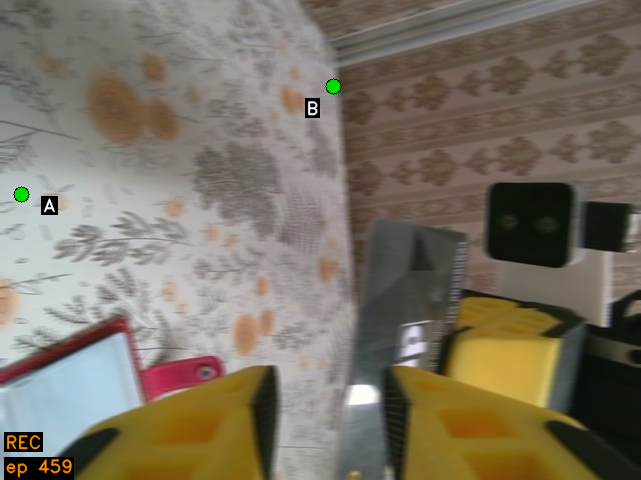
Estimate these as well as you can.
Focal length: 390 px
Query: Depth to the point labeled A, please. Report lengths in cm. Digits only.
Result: 19.8
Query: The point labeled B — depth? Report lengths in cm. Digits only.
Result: 68.5
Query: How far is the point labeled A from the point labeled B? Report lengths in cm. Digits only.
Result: 57.3
